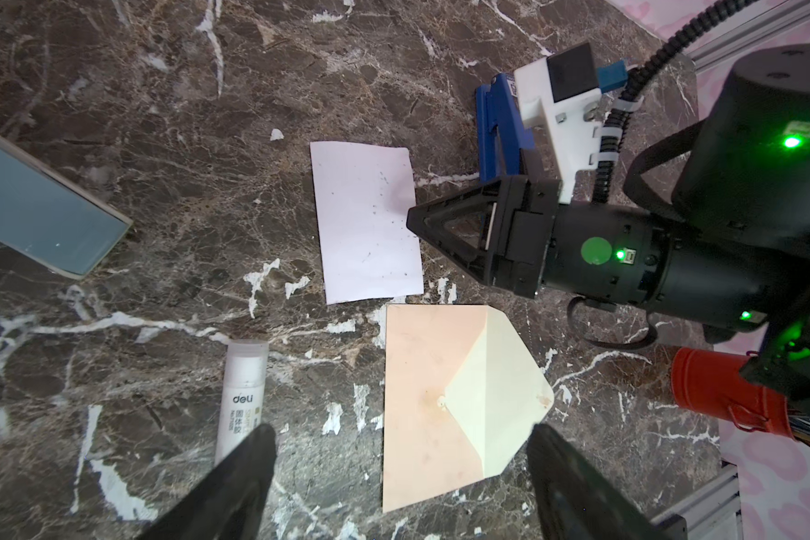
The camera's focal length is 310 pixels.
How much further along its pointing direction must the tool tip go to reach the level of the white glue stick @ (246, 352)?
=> 0.095 meters.
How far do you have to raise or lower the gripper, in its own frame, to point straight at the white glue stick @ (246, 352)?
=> Down by 0.049 meters.
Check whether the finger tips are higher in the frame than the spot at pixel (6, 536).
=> Yes.
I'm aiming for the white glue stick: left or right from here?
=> Left.
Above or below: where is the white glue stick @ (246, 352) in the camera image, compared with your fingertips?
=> Above.
